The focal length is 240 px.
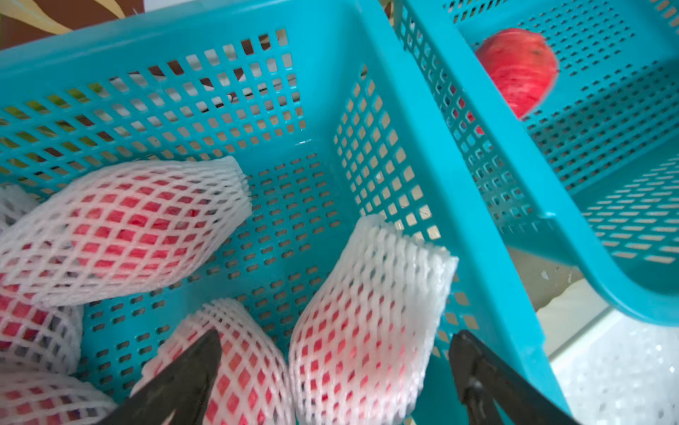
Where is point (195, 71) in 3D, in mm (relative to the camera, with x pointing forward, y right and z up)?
(136, -82, 74)

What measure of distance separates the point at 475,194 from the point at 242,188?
0.151 m

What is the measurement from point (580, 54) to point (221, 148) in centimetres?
36.9

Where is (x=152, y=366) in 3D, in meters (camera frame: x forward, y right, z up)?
(0.136, -0.107, -0.084)

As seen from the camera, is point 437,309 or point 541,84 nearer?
point 437,309

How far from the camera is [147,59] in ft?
0.409

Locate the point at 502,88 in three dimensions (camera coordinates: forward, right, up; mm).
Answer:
(169, 117, 81)

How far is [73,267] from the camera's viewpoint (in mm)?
128

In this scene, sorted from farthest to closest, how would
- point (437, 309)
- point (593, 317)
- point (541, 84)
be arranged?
point (541, 84)
point (593, 317)
point (437, 309)

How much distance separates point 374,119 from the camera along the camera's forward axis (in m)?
0.141

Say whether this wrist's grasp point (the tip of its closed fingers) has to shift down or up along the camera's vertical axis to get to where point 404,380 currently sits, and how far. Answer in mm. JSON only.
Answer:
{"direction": "down", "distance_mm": 24}

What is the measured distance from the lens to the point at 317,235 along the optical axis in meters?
0.202

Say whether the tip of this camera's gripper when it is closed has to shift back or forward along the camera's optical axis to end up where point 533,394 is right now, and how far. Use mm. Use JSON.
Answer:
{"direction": "back", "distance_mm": 32}

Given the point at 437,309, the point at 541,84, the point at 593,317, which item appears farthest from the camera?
the point at 541,84

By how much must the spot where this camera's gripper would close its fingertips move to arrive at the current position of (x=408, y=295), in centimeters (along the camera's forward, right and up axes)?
(1.3, 3.2, 1.4)

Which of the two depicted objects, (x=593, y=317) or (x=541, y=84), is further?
(x=541, y=84)

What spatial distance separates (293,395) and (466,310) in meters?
0.098

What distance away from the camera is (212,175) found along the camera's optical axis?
165mm

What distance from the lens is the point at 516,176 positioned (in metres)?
0.111

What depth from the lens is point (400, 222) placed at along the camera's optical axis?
0.149m

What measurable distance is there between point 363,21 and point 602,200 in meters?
0.236

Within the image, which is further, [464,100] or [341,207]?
[341,207]

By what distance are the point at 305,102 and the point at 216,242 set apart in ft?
0.383

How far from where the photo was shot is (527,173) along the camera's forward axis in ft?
0.358

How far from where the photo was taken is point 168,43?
0.404 feet

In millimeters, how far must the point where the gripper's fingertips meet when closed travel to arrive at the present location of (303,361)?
38

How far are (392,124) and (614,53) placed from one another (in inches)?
12.40
